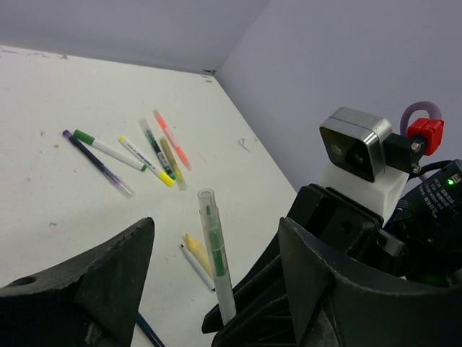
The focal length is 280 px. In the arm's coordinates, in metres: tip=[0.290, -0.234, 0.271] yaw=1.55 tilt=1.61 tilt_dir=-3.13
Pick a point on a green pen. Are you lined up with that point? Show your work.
Green pen: pixel (207, 205)
Spot straight below the gripper: (84, 338)
Gap right in the image ≈ -0.014 m (measured parallel to the ground, though from here the point appears right of the landing spot)
Gap up in the image ≈ -0.002 m
Image right, in the arm's axes = (cos(yaw), sin(yaw)) = (cos(1.55), sin(1.55)) = (0.021, 1.000)
Image up, in the arm's axes = (-sin(yaw), cos(yaw)) = (-1.000, 0.021)
Move = gap right · image right + gap up · image up = -0.014 · (0.021, 1.000) + (-0.002) · (-1.000, 0.021) = (0.002, -0.014) m
Goal = tip + move = (0.290, -0.234) + (0.002, -0.014) = (0.292, -0.248) m
Distance to move = √(0.002² + (-0.014)²) = 0.014 m
Lined up (within 0.02 m)? 0.014 < 0.02, so yes
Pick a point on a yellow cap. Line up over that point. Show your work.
Yellow cap: pixel (166, 178)
Spot straight below the gripper: (84, 338)
Gap right in the image ≈ 0.047 m
Gap up in the image ≈ 0.261 m
Image right, in the arm's axes = (cos(yaw), sin(yaw)) = (cos(1.55), sin(1.55)) = (0.021, 1.000)
Image up, in the arm's axes = (-sin(yaw), cos(yaw)) = (-1.000, 0.021)
Move = gap right · image right + gap up · image up = 0.047 · (0.021, 1.000) + 0.261 · (-1.000, 0.021) = (-0.260, 0.052) m
Goal = tip + move = (0.290, -0.234) + (-0.260, 0.052) = (0.030, -0.182) m
Distance to move = √((-0.260)² + 0.052²) = 0.265 m
Lined up to begin with (within 0.02 m)? 0.265 ≥ 0.02, so no
